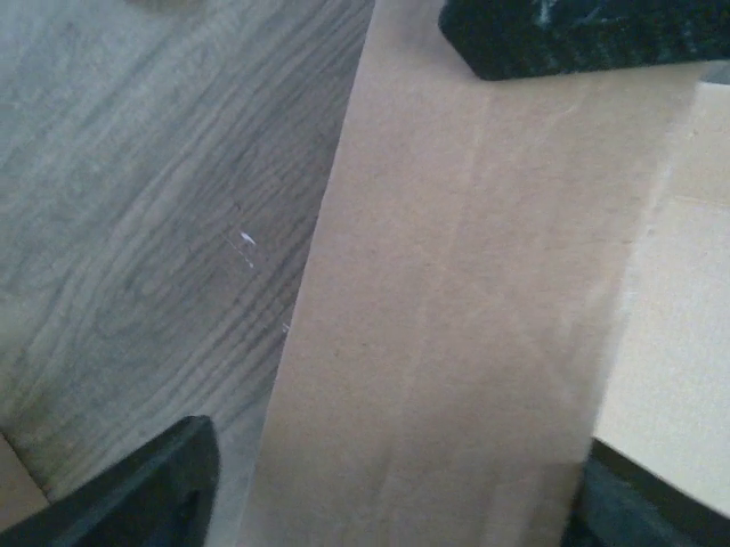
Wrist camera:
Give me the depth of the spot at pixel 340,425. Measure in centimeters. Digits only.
8.5
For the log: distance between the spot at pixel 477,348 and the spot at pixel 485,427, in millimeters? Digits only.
15
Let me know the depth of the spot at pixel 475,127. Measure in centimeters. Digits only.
7.9
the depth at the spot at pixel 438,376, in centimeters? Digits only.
8.3
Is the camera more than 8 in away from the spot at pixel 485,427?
No.
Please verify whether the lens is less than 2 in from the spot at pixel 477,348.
No.
